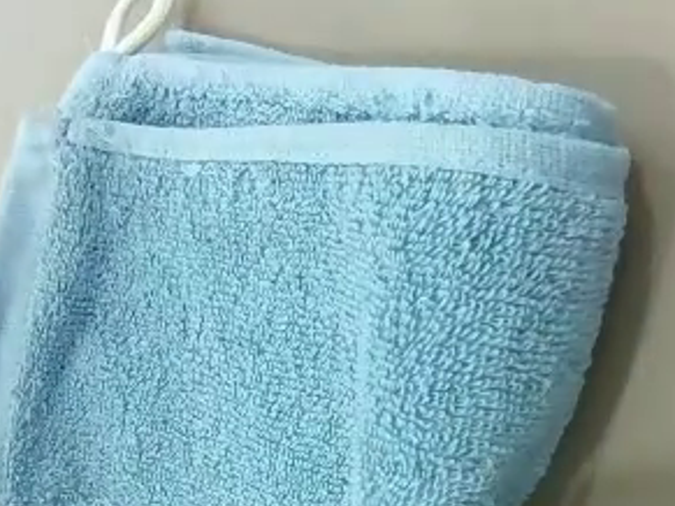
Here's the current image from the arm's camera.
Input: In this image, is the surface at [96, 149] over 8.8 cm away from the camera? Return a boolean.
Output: true
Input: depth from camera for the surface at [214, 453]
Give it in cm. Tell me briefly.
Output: Looks like 16.4 cm.
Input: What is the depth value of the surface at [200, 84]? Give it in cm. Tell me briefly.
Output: 17.8 cm.
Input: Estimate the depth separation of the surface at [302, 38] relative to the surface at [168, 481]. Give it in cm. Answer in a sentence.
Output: I'd say 2.9 cm.
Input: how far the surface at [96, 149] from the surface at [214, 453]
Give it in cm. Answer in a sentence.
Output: I'd say 7.7 cm.
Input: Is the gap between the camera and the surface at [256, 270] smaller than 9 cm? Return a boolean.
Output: false
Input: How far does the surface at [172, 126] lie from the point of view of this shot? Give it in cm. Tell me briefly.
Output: Depth: 18.1 cm.
